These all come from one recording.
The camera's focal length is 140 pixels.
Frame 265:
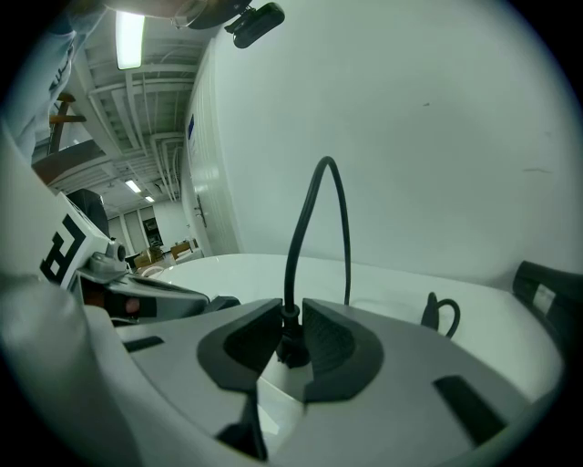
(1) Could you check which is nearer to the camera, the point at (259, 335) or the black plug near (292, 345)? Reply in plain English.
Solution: Pretty sure it's the point at (259, 335).
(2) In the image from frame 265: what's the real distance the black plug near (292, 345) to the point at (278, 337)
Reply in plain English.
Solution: Approximately 1.3 cm.
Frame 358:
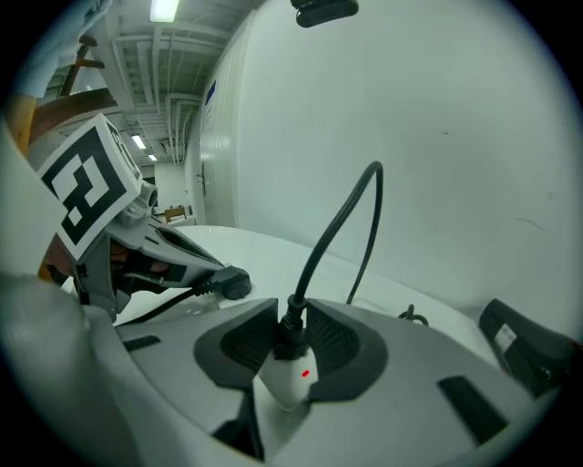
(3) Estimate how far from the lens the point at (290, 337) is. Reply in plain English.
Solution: Roughly 9.5 cm from the viewpoint.
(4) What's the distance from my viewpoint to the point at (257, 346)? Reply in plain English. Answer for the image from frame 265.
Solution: The depth is 7.0 cm.
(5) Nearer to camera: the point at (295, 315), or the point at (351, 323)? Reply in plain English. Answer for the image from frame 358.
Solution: It looks like the point at (351, 323) is nearer.
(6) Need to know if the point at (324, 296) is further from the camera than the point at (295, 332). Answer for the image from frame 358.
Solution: Yes.
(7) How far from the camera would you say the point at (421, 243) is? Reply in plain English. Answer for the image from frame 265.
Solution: It's 15.9 cm away.
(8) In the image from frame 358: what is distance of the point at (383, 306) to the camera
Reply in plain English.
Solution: Close to 17.5 cm.
